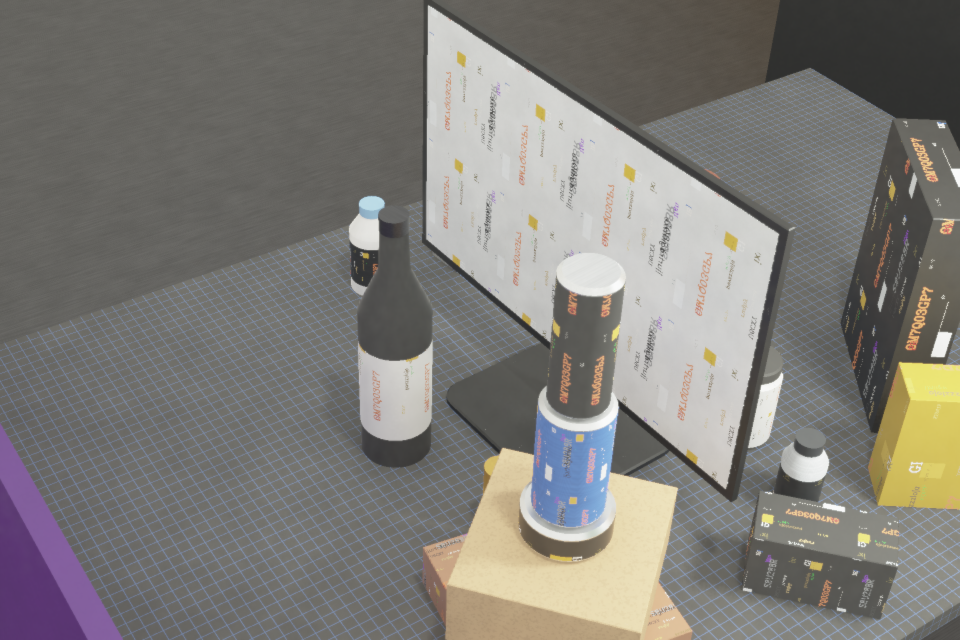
**Question:** Say whether the bottle located at column 395, row 352 is located less than 10 ft from the camera that shot this. Return a boolean.
**Answer:** True

**Question:** Does the camera see pixel column 810, row 308 at a greater distance than pixel column 823, row 531? Return a boolean.
**Answer:** True

**Question:** Is the box located at column 906, row 262 more than 3.2 ft from where the picture was taken? Return a boolean.
**Answer:** True

**Question:** Could you estimate how far the can located at column 572, row 465 is from the camera?
**Answer:** Approximately 3.7 ft.

**Question:** Tell me the distance between the camera and pixel column 331, row 164.
**Answer:** The camera is 10.3 ft from pixel column 331, row 164.

